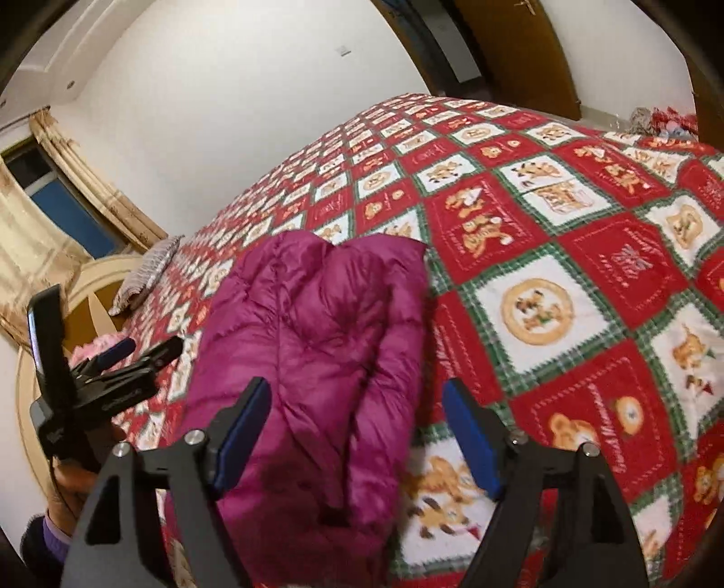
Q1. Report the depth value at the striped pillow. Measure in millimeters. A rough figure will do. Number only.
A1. 1211

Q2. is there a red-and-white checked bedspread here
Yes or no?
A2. yes

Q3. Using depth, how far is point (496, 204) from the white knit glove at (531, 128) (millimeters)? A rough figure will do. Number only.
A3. not found

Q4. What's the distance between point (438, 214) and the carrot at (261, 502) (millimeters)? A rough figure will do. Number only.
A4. not found

